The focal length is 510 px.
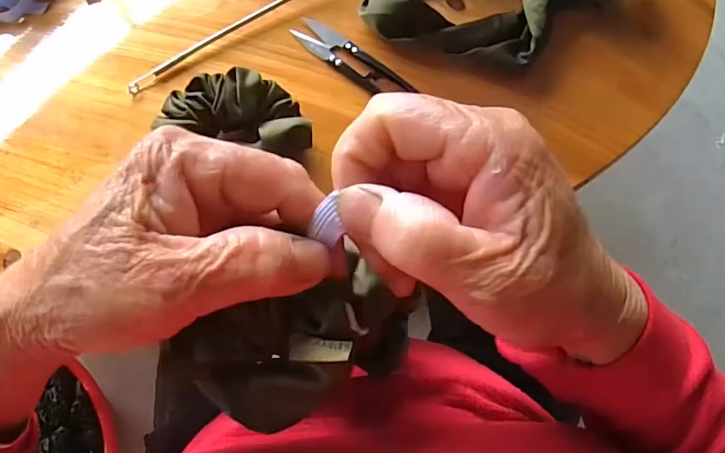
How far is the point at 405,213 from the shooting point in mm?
146

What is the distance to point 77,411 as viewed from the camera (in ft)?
2.499

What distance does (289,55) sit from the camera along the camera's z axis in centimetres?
32.4

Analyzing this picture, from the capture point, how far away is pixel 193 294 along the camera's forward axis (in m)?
0.139

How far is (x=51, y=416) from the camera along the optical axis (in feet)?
2.429

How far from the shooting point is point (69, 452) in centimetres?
72.5

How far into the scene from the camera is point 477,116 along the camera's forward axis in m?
0.147

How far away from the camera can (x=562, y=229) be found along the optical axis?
0.476 feet
